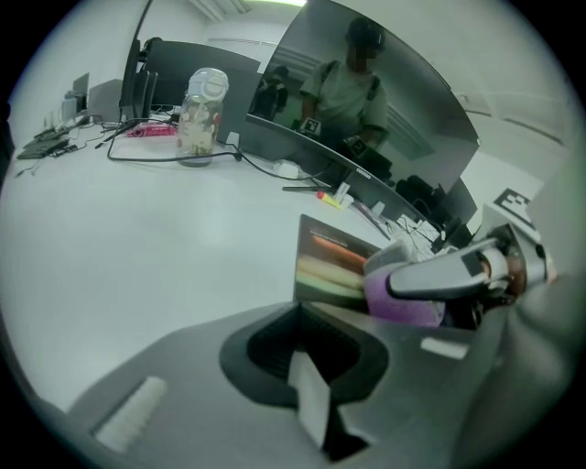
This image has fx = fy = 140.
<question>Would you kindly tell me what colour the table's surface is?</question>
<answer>The table's surface is white.</answer>
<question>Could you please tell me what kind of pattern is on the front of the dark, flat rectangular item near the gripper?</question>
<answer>Coloured bands or streaks</answer>
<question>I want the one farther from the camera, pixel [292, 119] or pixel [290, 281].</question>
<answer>As for pixel [292, 119] and pixel [290, 281], the farther away is pixel [292, 119].</answer>
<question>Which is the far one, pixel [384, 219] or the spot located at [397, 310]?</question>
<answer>Of pixel [384, 219] and the spot located at [397, 310], the one with the larger depth is pixel [384, 219].</answer>
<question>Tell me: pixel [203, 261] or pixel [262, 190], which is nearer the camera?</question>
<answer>Between pixel [262, 190] and pixel [203, 261], the nearer to the camera turns out to be pixel [203, 261].</answer>
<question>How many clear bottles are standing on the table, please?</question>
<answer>Just one</answer>
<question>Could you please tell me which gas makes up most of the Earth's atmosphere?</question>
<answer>Nitrogen</answer>
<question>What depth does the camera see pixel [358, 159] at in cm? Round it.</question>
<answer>From the viewpoint of this photo, pixel [358, 159] is 30 cm away.</answer>
